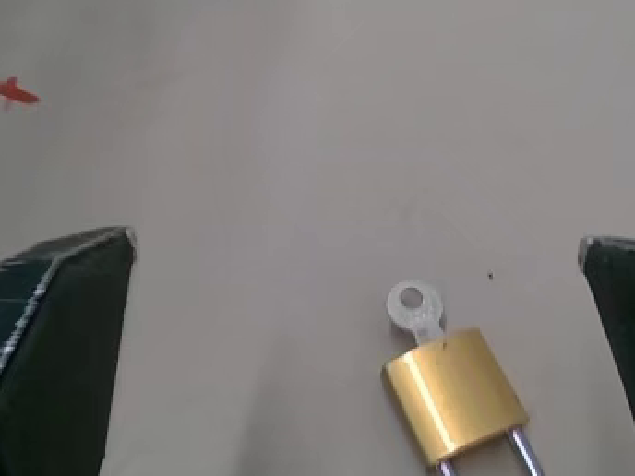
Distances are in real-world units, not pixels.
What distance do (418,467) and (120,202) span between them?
9.6 cm

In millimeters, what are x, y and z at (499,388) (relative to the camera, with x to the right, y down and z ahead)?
(38, 31, 155)

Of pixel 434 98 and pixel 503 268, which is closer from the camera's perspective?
pixel 503 268

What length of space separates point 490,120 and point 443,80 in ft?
0.063

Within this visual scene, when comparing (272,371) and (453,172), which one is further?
(453,172)

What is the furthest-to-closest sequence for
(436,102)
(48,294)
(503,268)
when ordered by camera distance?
(436,102) → (503,268) → (48,294)

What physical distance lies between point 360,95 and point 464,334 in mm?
80

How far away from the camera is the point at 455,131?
0.201 metres

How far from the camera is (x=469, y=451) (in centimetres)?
15.4

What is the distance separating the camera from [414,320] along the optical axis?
169mm

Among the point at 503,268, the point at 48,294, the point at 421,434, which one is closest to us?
the point at 48,294

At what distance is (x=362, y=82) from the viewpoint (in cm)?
21.1

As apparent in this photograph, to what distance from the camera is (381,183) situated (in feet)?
0.627

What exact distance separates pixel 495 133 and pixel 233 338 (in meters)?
0.092

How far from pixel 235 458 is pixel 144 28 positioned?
133 millimetres

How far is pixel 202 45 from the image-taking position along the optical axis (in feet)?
0.712

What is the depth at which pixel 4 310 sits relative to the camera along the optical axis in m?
0.067

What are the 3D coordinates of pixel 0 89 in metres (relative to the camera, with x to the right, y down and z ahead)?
(-0.090, -0.042, 0.206)

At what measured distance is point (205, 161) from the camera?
19.3cm

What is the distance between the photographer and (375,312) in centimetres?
17.1

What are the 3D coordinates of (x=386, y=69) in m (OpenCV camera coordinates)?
(0.020, -0.050, 0.214)

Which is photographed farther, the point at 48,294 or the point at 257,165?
the point at 257,165

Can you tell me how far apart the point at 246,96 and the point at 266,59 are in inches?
0.62
